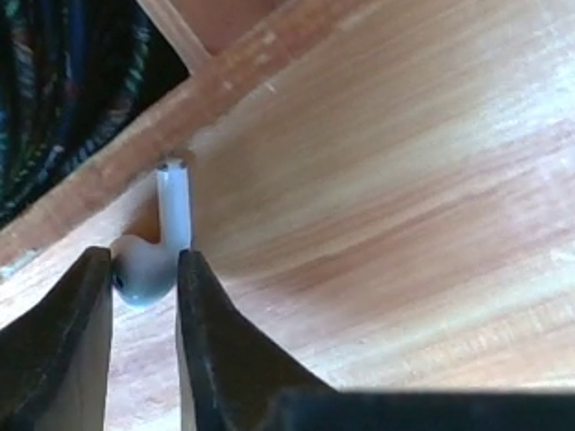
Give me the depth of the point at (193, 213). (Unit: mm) 150 mm
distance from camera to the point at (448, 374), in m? 0.152 m
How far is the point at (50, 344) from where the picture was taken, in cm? 9.2 cm
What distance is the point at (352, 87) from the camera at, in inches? 5.3 in
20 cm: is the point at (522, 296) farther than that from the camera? no
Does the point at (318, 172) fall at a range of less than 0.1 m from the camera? no
